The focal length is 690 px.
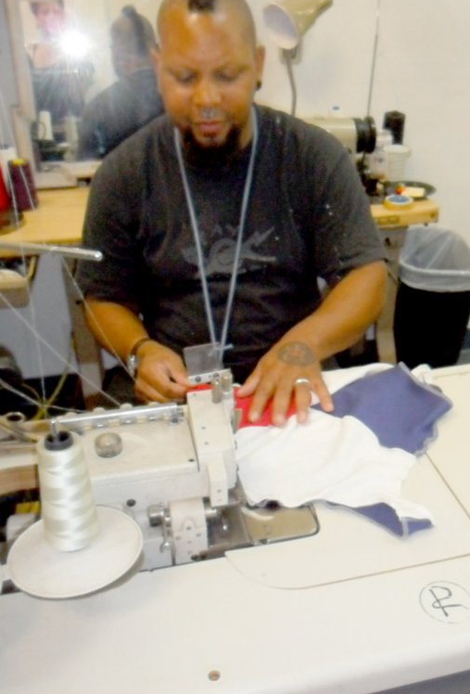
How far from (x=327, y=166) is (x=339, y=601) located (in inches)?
38.6

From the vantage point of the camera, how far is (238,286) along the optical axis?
1495mm

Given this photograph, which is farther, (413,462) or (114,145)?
(114,145)

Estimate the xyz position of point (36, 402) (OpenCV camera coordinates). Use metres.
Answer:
(-0.38, 0.11, 1.33)

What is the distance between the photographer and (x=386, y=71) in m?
2.43

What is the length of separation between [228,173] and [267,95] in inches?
44.6

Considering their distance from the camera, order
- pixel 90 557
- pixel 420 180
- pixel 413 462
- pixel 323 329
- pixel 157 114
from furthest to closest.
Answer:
pixel 420 180 → pixel 157 114 → pixel 323 329 → pixel 413 462 → pixel 90 557

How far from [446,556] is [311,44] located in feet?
6.62

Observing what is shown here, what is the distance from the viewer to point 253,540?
0.83 meters

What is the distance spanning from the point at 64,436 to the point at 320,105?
2067 millimetres

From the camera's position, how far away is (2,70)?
2152 millimetres

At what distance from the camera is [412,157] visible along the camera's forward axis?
260 centimetres

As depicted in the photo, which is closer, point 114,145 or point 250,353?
point 250,353

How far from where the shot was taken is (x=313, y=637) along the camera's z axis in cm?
71

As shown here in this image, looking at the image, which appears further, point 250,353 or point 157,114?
point 157,114

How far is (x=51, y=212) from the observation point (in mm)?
2088

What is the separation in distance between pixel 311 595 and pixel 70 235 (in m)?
1.37

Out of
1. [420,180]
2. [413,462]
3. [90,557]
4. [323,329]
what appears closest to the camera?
[90,557]

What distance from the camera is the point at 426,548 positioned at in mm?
811

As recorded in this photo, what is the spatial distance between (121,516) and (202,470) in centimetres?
11

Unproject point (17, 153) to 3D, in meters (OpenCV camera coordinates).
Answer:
(-0.70, -0.62, 2.18)

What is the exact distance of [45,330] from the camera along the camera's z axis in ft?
7.86

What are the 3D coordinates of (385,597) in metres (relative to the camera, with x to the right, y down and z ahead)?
(0.16, 0.27, 0.75)
